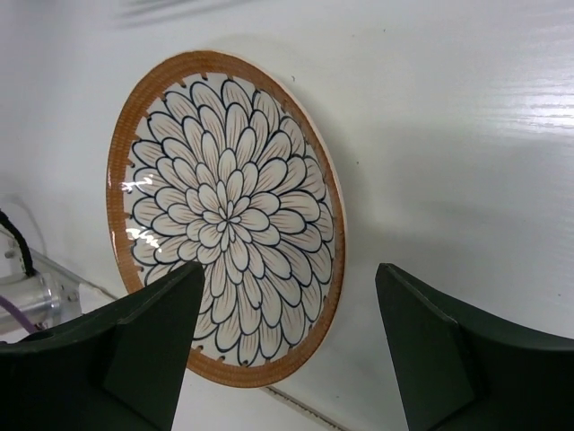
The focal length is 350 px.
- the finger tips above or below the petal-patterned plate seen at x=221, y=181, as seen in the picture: Below.
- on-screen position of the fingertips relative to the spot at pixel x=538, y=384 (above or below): Above.
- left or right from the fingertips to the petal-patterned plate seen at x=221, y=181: Left.
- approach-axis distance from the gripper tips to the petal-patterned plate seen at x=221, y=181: 0.090 m.
